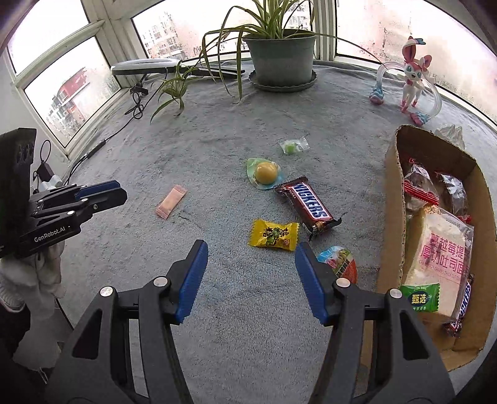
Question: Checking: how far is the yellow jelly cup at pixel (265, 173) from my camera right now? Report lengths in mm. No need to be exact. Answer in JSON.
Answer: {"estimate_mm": 221}

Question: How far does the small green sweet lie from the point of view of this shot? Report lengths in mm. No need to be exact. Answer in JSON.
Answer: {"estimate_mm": 243}

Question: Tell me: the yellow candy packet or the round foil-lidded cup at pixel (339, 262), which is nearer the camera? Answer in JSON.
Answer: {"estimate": "round foil-lidded cup"}

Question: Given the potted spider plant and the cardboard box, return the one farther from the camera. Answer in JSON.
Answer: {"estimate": "potted spider plant"}

